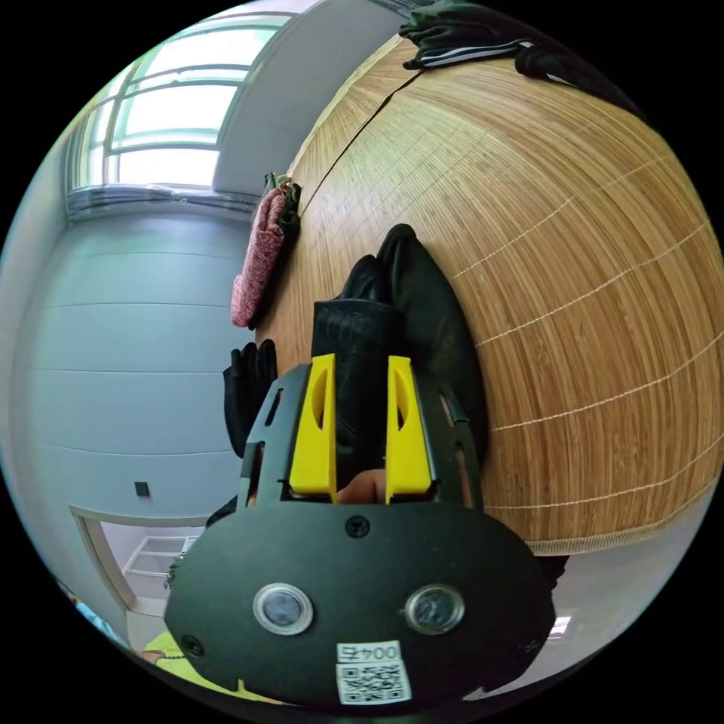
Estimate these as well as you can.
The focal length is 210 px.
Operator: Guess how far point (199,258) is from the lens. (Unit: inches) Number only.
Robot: 53.1
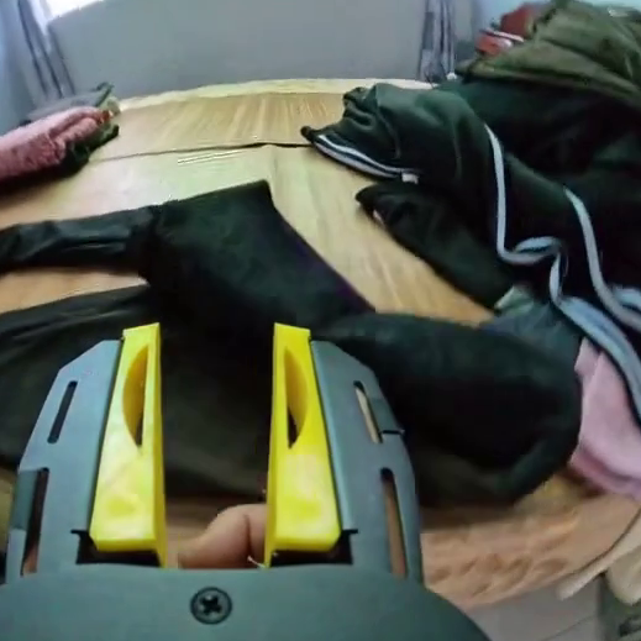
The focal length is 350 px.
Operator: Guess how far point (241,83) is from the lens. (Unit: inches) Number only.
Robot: 49.7
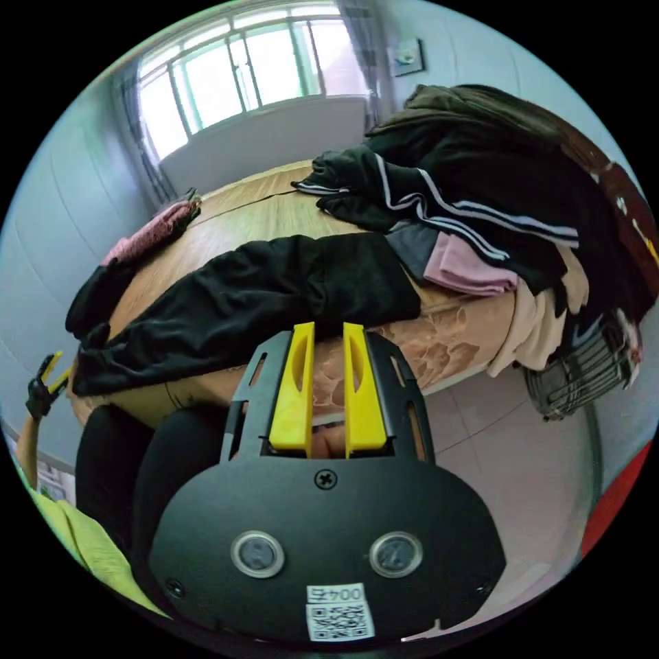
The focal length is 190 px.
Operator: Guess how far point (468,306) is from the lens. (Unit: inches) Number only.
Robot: 9.6
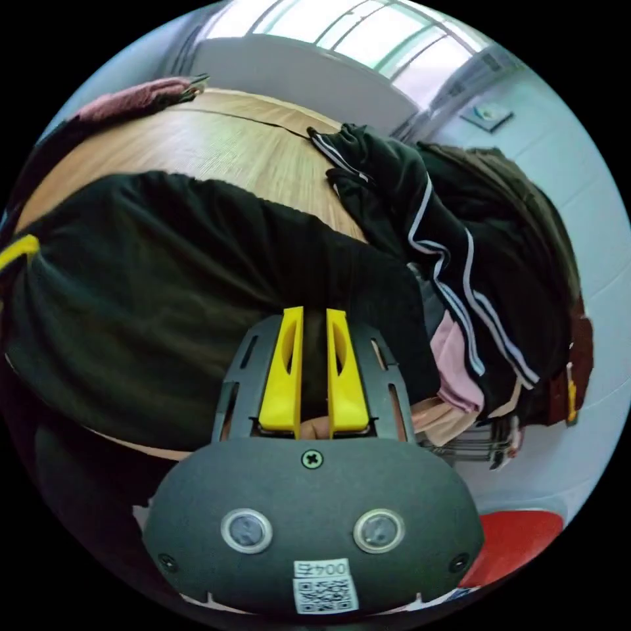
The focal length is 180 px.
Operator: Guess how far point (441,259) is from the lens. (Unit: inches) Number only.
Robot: 11.0
